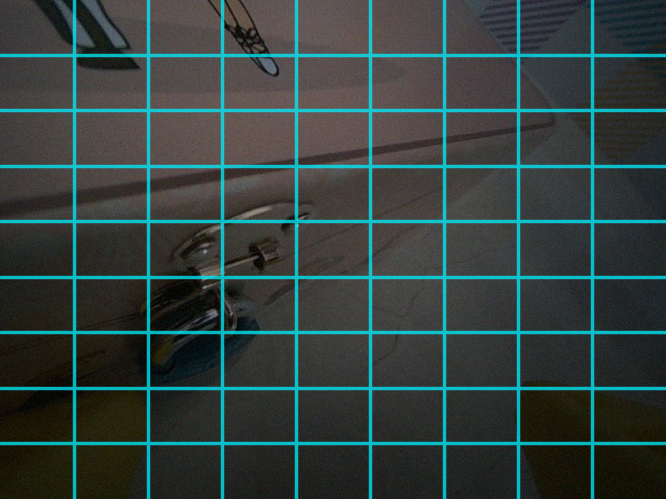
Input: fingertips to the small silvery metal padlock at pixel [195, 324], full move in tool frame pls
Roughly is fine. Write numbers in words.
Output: Left by three centimetres; up by three centimetres; back by one centimetre.
